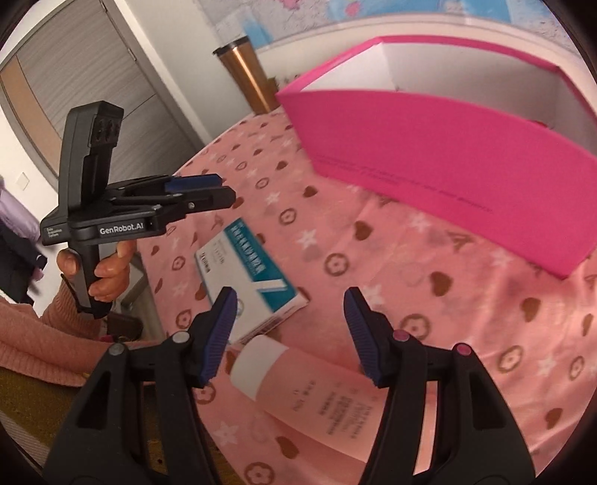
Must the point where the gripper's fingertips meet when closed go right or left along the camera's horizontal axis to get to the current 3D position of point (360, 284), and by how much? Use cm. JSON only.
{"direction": "right", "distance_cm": 5.1}

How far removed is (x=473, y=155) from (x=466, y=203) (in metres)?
0.044

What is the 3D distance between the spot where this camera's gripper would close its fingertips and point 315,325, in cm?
4.1

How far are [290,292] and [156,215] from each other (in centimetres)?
10.5

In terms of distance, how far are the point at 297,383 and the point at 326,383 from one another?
0.015 m

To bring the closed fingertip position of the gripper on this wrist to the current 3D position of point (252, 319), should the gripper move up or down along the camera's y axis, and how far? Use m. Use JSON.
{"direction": "down", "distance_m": 0.025}

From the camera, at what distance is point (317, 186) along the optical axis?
0.245m

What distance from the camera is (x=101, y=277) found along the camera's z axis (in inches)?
6.49

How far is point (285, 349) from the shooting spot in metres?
0.127

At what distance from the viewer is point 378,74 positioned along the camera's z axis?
269 mm

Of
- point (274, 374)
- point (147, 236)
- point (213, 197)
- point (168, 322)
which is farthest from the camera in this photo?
point (168, 322)

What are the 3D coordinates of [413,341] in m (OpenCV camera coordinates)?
(0.045, 0.039, 0.068)

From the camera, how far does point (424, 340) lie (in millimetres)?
115

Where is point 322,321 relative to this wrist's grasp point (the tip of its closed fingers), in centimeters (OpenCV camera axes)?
(2.2, 2.5, 2.4)

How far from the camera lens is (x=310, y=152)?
0.771ft

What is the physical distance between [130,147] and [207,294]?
137.1 cm

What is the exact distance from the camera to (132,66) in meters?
0.832

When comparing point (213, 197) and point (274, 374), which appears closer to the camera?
point (274, 374)

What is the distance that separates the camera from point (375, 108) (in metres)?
0.128

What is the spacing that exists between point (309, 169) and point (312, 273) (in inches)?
5.52

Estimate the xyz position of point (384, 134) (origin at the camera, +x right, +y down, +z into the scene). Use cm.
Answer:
(6.7, -7.1, 14.2)

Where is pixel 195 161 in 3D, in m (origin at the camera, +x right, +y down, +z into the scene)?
(-0.200, -0.154, 0.442)

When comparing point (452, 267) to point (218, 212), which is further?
point (218, 212)

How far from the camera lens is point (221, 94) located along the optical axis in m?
0.871

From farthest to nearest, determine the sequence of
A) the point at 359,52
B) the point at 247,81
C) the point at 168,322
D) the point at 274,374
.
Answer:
1. the point at 247,81
2. the point at 359,52
3. the point at 168,322
4. the point at 274,374

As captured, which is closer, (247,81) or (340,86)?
(340,86)

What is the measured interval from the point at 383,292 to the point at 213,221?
215mm
